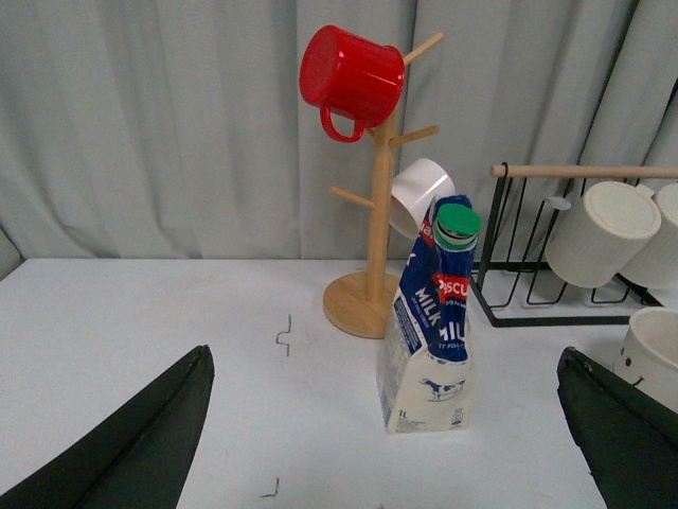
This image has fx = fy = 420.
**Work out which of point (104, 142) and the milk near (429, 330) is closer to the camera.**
That would be the milk near (429, 330).

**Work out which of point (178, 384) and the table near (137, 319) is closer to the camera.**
That would be point (178, 384).

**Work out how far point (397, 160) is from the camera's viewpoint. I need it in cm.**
The camera is 51.6 centimeters from point (397, 160).

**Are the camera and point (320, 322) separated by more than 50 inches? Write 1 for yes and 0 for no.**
0

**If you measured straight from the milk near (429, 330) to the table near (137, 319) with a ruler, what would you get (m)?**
Roughly 0.369 meters.

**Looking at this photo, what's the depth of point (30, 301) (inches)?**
That's 21.1 inches.

